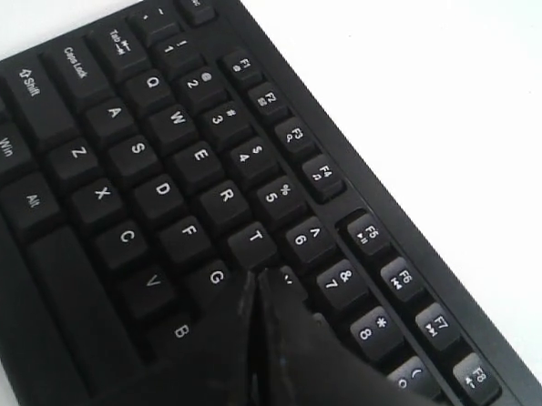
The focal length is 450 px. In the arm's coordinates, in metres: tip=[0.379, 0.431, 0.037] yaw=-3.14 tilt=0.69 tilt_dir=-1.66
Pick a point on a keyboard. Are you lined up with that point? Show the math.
Keyboard: pixel (150, 155)
Where the gripper would land if lowered vertically: (246, 331)
Offset right in the picture ~ -0.036 m
Offset up in the picture ~ 0.062 m
Picture right, in the arm's axes = (cos(yaw), sin(yaw)) = (cos(-3.14), sin(-3.14)) = (-1.000, -0.002)
Picture up, in the arm's axes = (-sin(yaw), cos(yaw)) = (0.002, -1.000)
Move = offset right * picture right + offset up * picture up = -0.036 * (-1.000, -0.002) + 0.062 * (0.002, -1.000) = (0.036, -0.062) m
Goal = tip + move = (0.379, 0.431) + (0.036, -0.062) = (0.415, 0.369) m
Distance to move = sqrt(0.036**2 + (-0.062)**2) = 0.072 m
Lined up (within 0.02 m)? 0.072 >= 0.02, so no
